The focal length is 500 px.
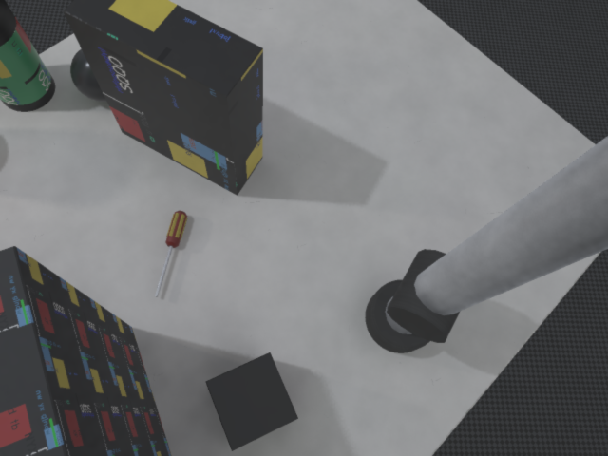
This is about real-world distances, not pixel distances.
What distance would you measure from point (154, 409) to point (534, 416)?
3.241 feet

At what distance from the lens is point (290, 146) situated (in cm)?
63.5

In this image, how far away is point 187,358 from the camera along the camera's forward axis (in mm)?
535

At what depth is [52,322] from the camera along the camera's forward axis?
11.76 inches

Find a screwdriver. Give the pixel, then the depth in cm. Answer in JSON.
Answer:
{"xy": [173, 240], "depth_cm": 56.4}

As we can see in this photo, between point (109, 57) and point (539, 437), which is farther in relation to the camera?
point (539, 437)

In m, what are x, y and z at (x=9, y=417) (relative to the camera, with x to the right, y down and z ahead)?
(-0.148, 0.095, 0.252)

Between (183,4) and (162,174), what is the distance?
0.264 metres

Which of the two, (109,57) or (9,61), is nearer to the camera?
(109,57)

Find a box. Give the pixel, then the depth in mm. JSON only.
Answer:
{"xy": [251, 401], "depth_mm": 467}

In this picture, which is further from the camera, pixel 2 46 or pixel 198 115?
pixel 2 46

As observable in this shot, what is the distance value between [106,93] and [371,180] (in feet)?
1.055

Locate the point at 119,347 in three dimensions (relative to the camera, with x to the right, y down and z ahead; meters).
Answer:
(-0.164, 0.106, 0.447)

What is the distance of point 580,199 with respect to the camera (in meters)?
0.224

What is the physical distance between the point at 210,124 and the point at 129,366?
236mm

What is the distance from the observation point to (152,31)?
43.5 centimetres

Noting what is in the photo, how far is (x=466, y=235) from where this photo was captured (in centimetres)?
61.2

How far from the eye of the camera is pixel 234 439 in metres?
0.455

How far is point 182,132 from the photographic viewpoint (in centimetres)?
52.7
